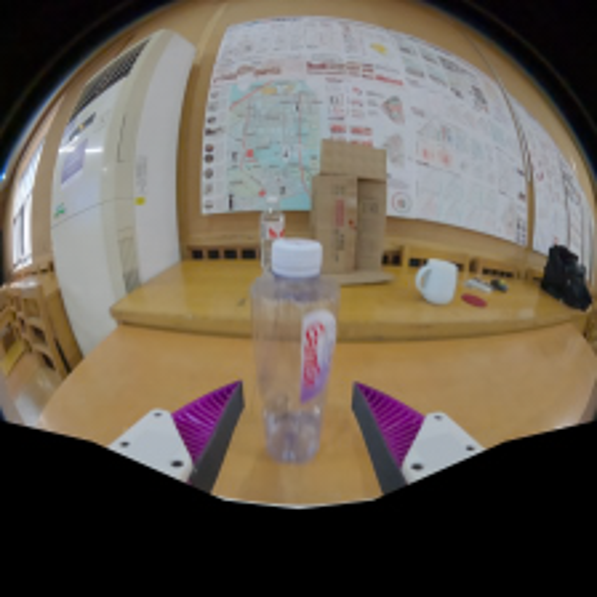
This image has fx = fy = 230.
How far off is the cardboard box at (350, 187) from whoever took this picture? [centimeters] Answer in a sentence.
The depth of the cardboard box at (350, 187) is 59.3cm.
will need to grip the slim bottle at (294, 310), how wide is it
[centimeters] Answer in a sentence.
The real-world width of the slim bottle at (294, 310) is close to 5.4cm.
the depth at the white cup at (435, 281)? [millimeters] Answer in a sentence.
The distance between the lens and the white cup at (435, 281) is 488mm.
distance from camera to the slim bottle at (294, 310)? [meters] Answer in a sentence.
The slim bottle at (294, 310) has a depth from the camera of 0.136m.
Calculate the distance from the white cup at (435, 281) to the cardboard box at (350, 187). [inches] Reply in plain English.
Straight-line distance, the white cup at (435, 281) to the cardboard box at (350, 187): 13.4in.
